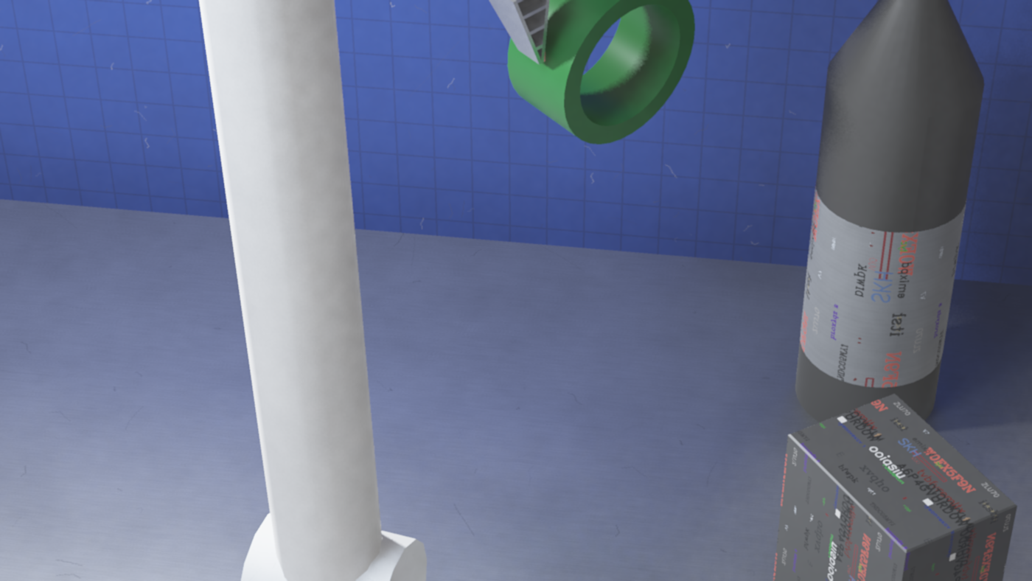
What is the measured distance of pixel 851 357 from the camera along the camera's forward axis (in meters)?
1.216

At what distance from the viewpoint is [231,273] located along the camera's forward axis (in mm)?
1388

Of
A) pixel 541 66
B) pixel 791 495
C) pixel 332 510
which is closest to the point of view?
pixel 332 510

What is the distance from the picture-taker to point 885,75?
1.110 m

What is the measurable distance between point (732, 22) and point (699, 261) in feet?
0.550

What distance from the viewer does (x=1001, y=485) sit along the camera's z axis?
121.3 centimetres

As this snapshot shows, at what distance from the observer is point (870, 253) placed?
1.168 metres

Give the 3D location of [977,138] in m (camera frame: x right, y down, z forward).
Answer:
(0.314, -0.103, 1.371)

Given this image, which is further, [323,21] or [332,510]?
[332,510]

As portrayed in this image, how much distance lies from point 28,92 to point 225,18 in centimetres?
83.5

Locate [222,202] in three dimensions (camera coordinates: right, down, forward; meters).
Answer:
(-0.218, -0.065, 1.500)

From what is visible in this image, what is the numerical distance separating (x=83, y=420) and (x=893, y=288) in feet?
1.659

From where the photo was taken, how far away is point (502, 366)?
130.6cm

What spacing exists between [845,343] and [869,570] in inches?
11.07

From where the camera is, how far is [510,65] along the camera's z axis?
1134mm

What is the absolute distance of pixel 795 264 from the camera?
145.6 cm

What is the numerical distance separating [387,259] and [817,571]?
19.50 inches

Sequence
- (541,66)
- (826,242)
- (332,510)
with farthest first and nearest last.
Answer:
1. (826,242)
2. (541,66)
3. (332,510)

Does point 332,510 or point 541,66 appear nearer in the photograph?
point 332,510

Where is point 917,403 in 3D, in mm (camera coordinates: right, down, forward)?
(247, 70, 1243)

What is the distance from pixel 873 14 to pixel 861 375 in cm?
22.9

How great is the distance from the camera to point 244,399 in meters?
1.281
